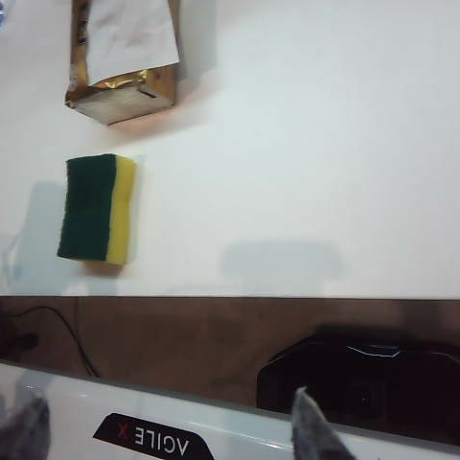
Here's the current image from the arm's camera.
Q: Looking at this photo, what's the depth of the sponge (cm)? Number only.
A: 42
Q: sideways offset the sponge vs gripper
I need it in cm. Number only. Use signs: + is right.
A: -11
